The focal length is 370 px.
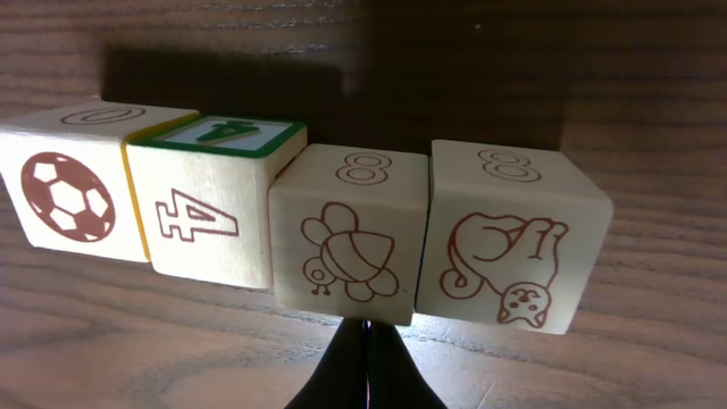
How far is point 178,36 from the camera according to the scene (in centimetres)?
8.9

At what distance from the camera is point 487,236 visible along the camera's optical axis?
0.218 feet

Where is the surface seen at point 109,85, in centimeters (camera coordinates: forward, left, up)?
(9.8, 6.7, 3.1)

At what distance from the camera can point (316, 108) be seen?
0.09m

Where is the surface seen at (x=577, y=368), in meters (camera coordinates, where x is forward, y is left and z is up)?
(0.113, -0.067, -0.051)

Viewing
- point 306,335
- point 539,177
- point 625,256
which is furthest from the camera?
point 306,335

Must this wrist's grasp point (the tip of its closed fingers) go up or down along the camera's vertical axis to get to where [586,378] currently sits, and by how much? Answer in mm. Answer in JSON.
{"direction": "down", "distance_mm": 20}

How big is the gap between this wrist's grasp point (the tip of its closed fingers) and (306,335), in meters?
0.04

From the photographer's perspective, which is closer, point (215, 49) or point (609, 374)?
point (215, 49)

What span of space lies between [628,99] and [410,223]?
2.26 inches

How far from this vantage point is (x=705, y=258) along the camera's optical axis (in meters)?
0.09

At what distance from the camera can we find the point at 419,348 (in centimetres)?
11.9

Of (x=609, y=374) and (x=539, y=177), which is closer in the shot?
(x=539, y=177)

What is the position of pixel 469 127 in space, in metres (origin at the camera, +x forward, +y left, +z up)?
(0.088, -0.026, 0.018)

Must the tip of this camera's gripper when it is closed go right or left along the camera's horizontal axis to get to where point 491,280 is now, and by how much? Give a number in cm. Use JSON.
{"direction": "right", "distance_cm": 2.5}

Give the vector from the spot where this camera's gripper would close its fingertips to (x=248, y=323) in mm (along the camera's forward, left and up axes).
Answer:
(32, 38, -7)

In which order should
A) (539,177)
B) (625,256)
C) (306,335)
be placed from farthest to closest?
1. (306,335)
2. (625,256)
3. (539,177)

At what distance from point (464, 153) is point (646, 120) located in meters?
0.04

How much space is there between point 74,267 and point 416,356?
0.404 ft

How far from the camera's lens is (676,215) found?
89mm

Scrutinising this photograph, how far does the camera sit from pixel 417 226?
6.8cm

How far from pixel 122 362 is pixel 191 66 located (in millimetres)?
126

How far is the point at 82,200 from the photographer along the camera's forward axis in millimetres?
77

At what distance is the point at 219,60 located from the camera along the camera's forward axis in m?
0.09

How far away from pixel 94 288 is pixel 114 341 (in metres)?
0.03
